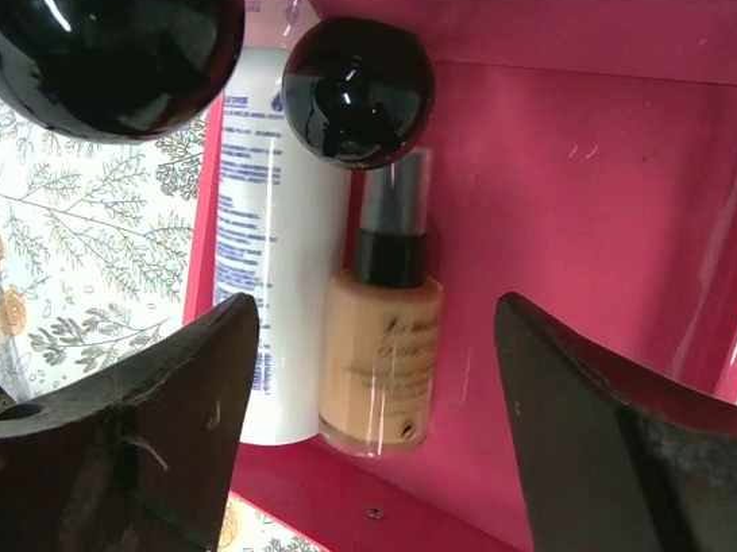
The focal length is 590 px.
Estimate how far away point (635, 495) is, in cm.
6.8
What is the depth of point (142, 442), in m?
0.078
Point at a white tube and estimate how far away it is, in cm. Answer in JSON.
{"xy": [282, 190], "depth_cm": 17.7}
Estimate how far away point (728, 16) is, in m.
0.074
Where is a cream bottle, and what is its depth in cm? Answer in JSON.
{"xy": [382, 301], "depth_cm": 17.2}
